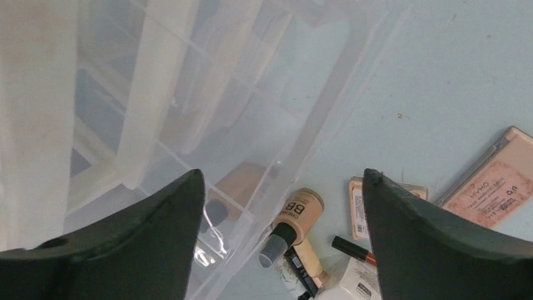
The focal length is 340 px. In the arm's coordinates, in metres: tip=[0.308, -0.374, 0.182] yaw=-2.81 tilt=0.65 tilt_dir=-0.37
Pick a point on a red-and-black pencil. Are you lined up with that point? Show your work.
Red-and-black pencil: pixel (353, 248)
Where the gripper would land if lowered straight down: (386, 75)
Gap right in the image ≈ -0.008 m
Gap up in the image ≈ -0.192 m
Image right, in the arm's axes = (cos(yaw), sin(yaw)) = (cos(-2.81), sin(-2.81)) = (-0.946, -0.326)
Image up, in the arm's axes = (-sin(yaw), cos(yaw)) = (0.326, -0.946)
Move = gap right × image right + gap up × image up = -0.008 × (-0.946, -0.326) + (-0.192) × (0.326, -0.946) = (-0.055, 0.184) m
New position = tip + move = (0.308, -0.374) + (-0.055, 0.184) = (0.253, -0.190) m
Length of the move = √((-0.055)² + 0.184²) = 0.192 m
Lined up (within 0.02 m)? 0.192 ≥ 0.02, so no
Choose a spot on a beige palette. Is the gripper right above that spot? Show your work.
Beige palette: pixel (507, 176)
Where the gripper would land if lowered straight down: (386, 75)
Gap right in the image ≈ 0.102 m
Gap up in the image ≈ -0.060 m
Image right, in the arm's axes = (cos(yaw), sin(yaw)) = (cos(-2.81), sin(-2.81)) = (-0.946, -0.326)
Image up, in the arm's axes = (-sin(yaw), cos(yaw)) = (0.326, -0.946)
Move = gap right × image right + gap up × image up = 0.102 × (-0.946, -0.326) + (-0.060) × (0.326, -0.946) = (-0.116, 0.024) m
New position = tip + move = (0.308, -0.374) + (-0.116, 0.024) = (0.192, -0.350) m
Length of the move = √((-0.116)² + 0.024²) = 0.118 m
Lined up (within 0.02 m)? 0.118 ≥ 0.02, so no
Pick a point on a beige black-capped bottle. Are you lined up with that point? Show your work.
Beige black-capped bottle: pixel (298, 217)
Where the gripper would land if lowered straight down: (386, 75)
Gap right in the image ≈ -0.056 m
Gap up in the image ≈ -0.141 m
Image right, in the arm's axes = (cos(yaw), sin(yaw)) = (cos(-2.81), sin(-2.81)) = (-0.946, -0.326)
Image up, in the arm's axes = (-sin(yaw), cos(yaw)) = (0.326, -0.946)
Move = gap right × image right + gap up × image up = -0.056 × (-0.946, -0.326) + (-0.141) × (0.326, -0.946) = (0.007, 0.152) m
New position = tip + move = (0.308, -0.374) + (0.007, 0.152) = (0.315, -0.222) m
Length of the move = √(0.007² + 0.152²) = 0.152 m
Lined up (within 0.02 m)? 0.152 ≥ 0.02, so no
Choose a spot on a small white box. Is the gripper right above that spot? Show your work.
Small white box: pixel (353, 295)
Where the gripper would land if lowered straight down: (386, 75)
Gap right in the image ≈ 0.009 m, ignoring height (the point only appears left of the landing spot because of the viewpoint)
Gap up in the image ≈ -0.214 m
Image right, in the arm's axes = (cos(yaw), sin(yaw)) = (cos(-2.81), sin(-2.81)) = (-0.946, -0.326)
Image up, in the arm's axes = (-sin(yaw), cos(yaw)) = (0.326, -0.946)
Move = gap right × image right + gap up × image up = 0.009 × (-0.946, -0.326) + (-0.214) × (0.326, -0.946) = (-0.078, 0.200) m
New position = tip + move = (0.308, -0.374) + (-0.078, 0.200) = (0.230, -0.174) m
Length of the move = √((-0.078)² + 0.200²) = 0.215 m
Lined up (within 0.02 m)? 0.215 ≥ 0.02, so no
